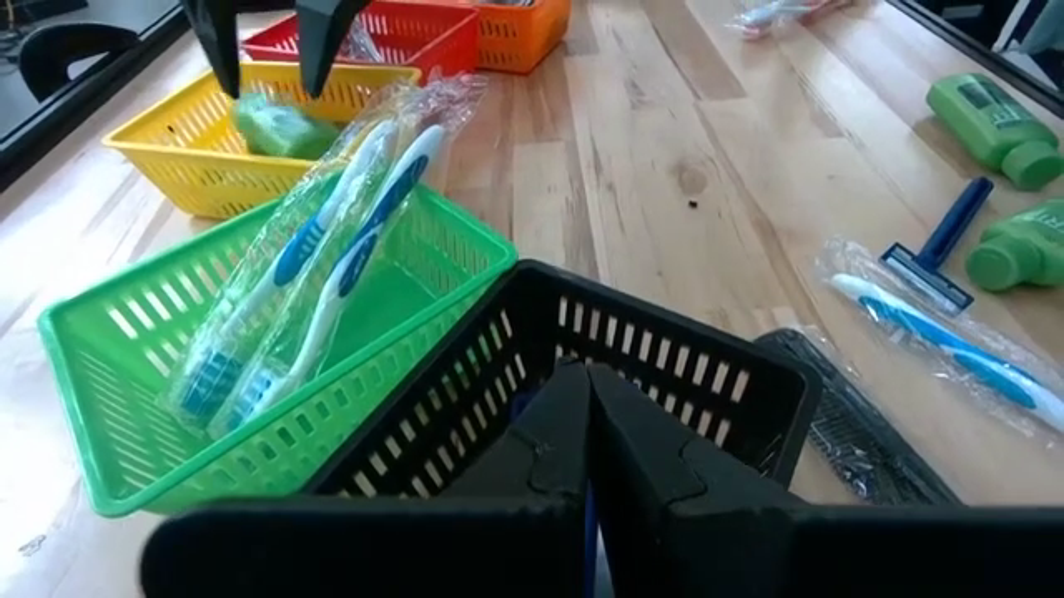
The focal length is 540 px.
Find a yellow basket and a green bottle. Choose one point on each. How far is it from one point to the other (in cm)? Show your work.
Yellow basket: at (223, 185), depth ≈ 31.4 cm
Green bottle: at (1009, 142), depth ≈ 30.8 cm
Offset across the image ≈ 45.8 cm
Depth offset = 31.4 - 30.8 = 0.6 cm
Distance = sqrt(offset across the image^2 + depth offset^2) = sqrt(45.8^2 + 0.6^2) = 45.8 cm
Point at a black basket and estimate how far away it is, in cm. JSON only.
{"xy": [740, 392], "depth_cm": 18.9}
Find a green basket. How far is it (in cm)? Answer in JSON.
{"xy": [117, 331], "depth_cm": 22.4}
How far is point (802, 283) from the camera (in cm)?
27.1
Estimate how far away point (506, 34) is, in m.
0.44
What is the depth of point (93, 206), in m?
0.37
